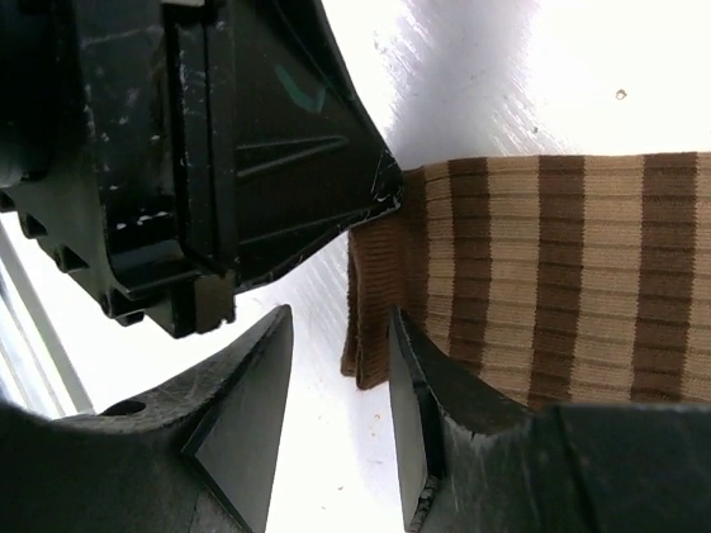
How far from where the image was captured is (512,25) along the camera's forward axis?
0.464 feet

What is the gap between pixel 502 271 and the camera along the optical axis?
0.150 meters

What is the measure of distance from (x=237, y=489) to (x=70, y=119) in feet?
0.216

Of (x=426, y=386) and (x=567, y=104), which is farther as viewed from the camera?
(x=567, y=104)

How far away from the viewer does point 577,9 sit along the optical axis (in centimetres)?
13.3

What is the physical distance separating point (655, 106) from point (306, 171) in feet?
0.301

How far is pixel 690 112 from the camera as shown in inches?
4.86

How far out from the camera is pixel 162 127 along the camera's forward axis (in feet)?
0.218

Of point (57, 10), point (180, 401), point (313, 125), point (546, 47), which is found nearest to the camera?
point (57, 10)

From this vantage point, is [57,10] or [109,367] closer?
[57,10]

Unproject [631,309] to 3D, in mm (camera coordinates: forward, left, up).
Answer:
(133, -74, -12)

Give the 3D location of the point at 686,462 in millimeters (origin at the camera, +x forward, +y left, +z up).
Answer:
(32, -21, -13)

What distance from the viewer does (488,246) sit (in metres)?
0.151

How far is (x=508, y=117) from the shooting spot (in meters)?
0.145

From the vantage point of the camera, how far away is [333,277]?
0.183 m

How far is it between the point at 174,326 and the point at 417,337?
2.41 inches

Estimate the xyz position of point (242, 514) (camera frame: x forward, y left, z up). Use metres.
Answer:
(0.092, 0.021, -0.046)

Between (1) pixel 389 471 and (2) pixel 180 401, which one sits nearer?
(2) pixel 180 401

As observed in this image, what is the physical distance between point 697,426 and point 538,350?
0.390 ft

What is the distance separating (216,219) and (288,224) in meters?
0.035

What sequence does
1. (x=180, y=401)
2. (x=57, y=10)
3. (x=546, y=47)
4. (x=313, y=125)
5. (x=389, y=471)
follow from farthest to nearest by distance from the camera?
(x=389, y=471) → (x=546, y=47) → (x=313, y=125) → (x=180, y=401) → (x=57, y=10)

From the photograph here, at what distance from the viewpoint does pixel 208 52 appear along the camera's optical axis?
0.074 m

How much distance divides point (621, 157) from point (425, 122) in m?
0.058
